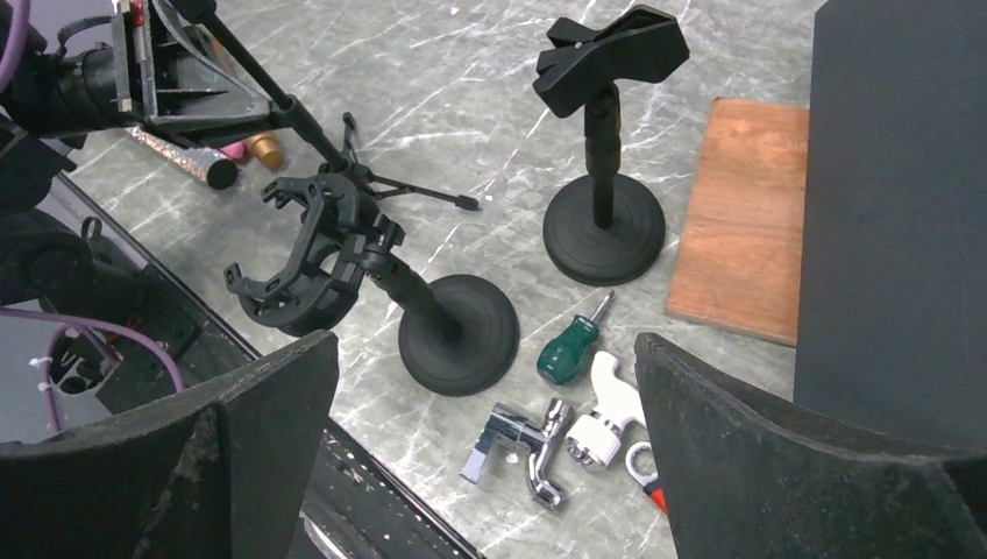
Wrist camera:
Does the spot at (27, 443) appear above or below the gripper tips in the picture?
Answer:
The spot at (27, 443) appears below the gripper tips in the picture.
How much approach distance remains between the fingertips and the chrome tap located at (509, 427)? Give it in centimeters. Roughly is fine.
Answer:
Approx. 9 cm.
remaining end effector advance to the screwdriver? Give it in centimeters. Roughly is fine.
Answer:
About 13 cm along the axis.
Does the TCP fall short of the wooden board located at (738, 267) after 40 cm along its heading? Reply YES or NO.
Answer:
NO.
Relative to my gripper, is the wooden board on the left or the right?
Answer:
That's right.
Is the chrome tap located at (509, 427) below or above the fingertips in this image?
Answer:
In the image, the chrome tap located at (509, 427) is below the fingertips.
